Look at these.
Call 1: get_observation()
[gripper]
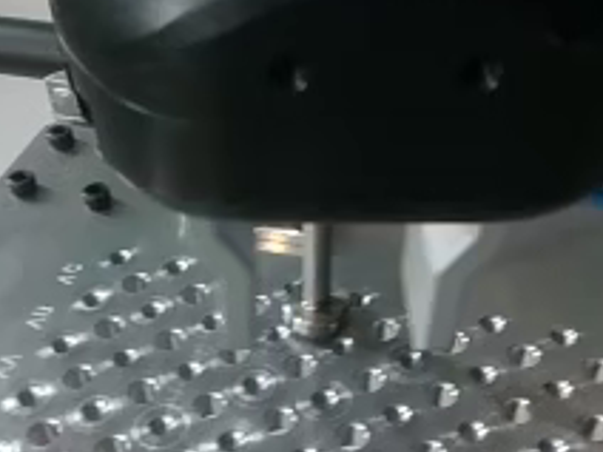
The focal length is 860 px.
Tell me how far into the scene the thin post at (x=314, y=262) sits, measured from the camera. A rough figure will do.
9 in
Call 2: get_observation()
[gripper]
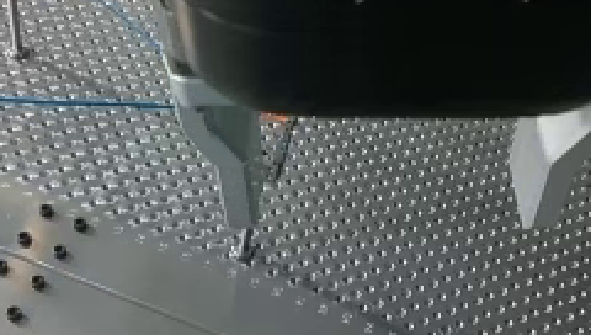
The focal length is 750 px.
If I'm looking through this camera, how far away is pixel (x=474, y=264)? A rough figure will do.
26 in
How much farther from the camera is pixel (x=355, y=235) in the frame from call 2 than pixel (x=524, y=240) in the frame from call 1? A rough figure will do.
15 in
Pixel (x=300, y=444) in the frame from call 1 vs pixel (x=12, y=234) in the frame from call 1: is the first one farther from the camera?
no
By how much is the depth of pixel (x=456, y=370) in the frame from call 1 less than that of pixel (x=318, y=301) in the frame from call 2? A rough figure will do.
14 in
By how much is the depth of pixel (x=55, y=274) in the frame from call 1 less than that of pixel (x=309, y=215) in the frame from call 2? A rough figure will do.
15 in
